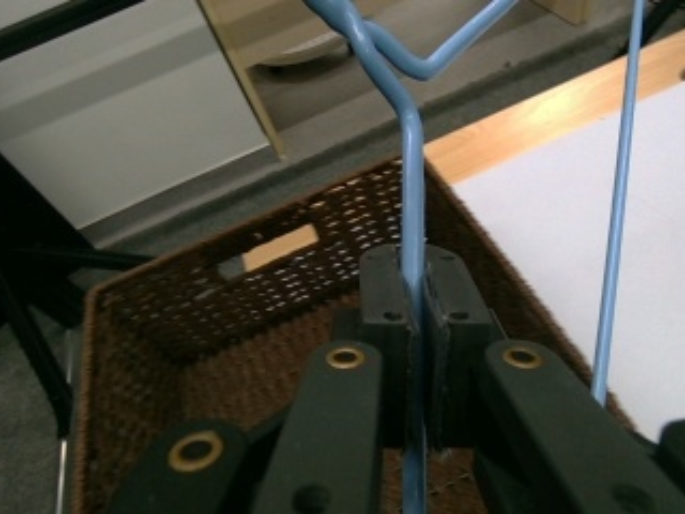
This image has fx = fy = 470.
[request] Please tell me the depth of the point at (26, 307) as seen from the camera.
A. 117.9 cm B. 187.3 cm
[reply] A.
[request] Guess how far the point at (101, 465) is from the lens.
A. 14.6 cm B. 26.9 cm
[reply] B.
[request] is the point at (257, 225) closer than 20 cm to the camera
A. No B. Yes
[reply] A.
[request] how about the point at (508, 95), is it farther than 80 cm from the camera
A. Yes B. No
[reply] A.
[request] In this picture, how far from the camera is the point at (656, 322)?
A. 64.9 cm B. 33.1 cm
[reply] B.
